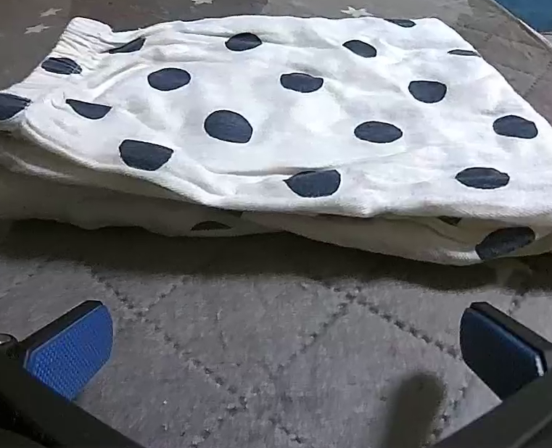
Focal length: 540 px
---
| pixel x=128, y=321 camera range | 18 centimetres |
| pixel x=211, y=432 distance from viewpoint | 15 centimetres |
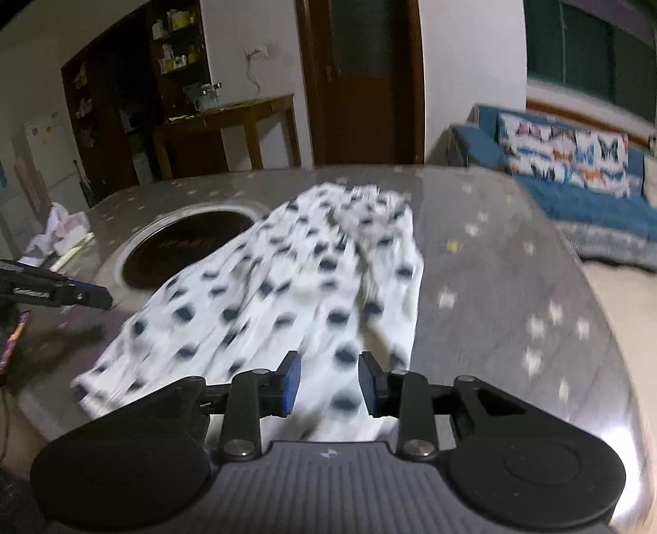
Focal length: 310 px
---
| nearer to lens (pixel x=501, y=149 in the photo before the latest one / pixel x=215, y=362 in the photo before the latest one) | pixel x=215, y=362 in the photo before the latest one |
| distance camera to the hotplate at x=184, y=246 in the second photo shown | 46 centimetres |
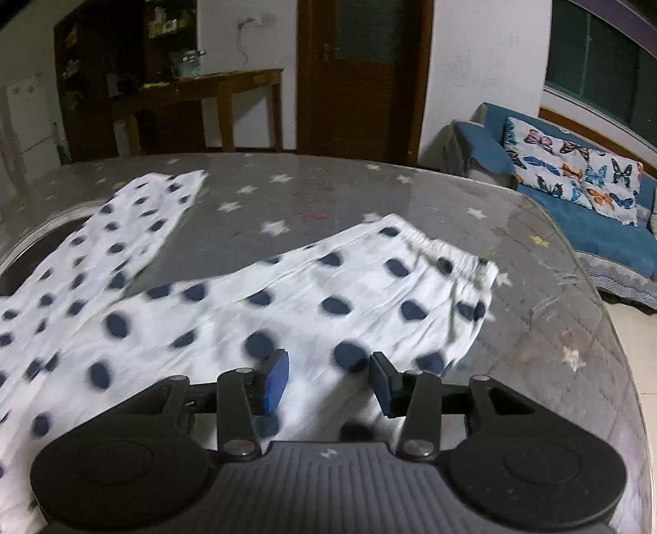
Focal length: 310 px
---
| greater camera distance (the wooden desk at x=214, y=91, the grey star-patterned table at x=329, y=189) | the wooden desk |
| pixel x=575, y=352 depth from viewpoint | 17 centimetres |
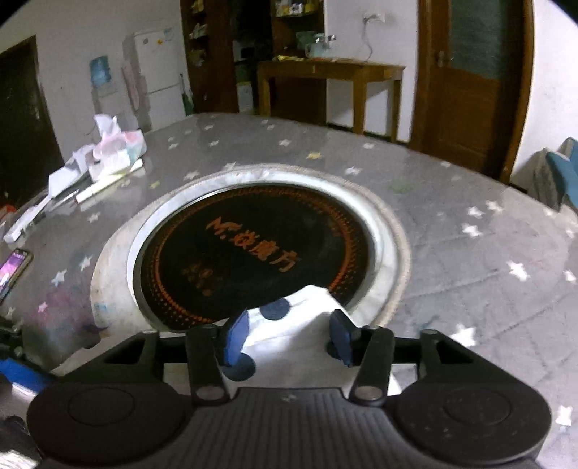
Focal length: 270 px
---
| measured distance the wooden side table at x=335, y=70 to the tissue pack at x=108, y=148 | 131 centimetres |
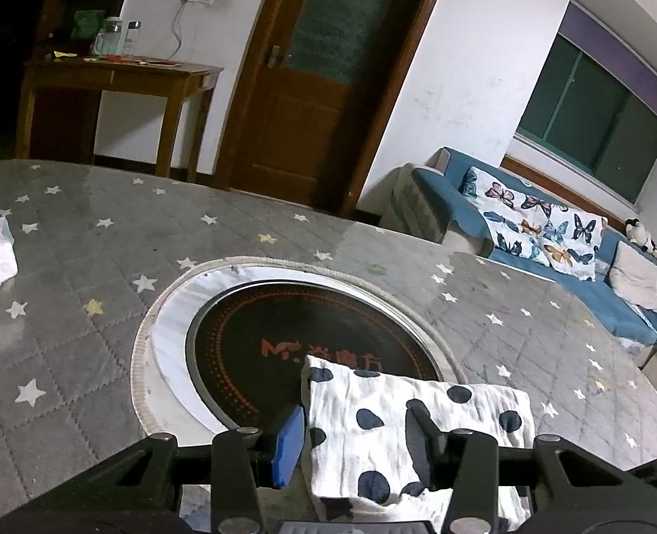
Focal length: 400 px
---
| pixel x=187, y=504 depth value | 18 centimetres |
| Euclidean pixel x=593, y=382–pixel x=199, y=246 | 55 centimetres |
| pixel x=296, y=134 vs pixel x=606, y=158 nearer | pixel x=296, y=134 |
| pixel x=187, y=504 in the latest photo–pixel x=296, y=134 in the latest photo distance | 239 centimetres |
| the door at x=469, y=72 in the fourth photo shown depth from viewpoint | 135 centimetres |
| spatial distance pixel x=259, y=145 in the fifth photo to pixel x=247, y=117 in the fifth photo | 21 centimetres |
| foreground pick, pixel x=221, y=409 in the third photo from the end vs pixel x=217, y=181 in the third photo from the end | pixel x=221, y=409 in the third photo from the end |
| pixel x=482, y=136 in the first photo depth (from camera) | 21 centimetres |
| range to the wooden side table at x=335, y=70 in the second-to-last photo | 121 centimetres |
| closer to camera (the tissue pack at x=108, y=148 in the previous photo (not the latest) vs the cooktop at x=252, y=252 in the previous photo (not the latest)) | the cooktop |
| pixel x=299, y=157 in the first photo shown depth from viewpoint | 20 centimetres |
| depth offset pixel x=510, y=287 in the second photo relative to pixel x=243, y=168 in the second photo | -221 centimetres |
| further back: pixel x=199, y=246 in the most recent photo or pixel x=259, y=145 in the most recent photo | pixel x=259, y=145 in the most recent photo |
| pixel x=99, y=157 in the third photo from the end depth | 265 centimetres |
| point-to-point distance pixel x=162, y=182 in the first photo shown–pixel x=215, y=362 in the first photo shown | 6 centimetres |
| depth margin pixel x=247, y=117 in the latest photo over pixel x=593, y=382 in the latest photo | 184 centimetres |
